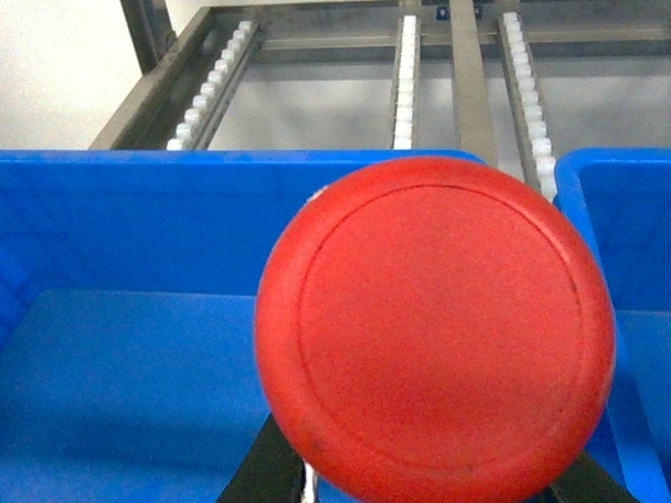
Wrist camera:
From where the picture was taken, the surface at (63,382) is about 43.9 cm away.
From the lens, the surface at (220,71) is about 83.9 cm away.
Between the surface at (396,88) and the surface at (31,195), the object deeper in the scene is the surface at (396,88).
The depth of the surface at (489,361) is 6.0 cm.
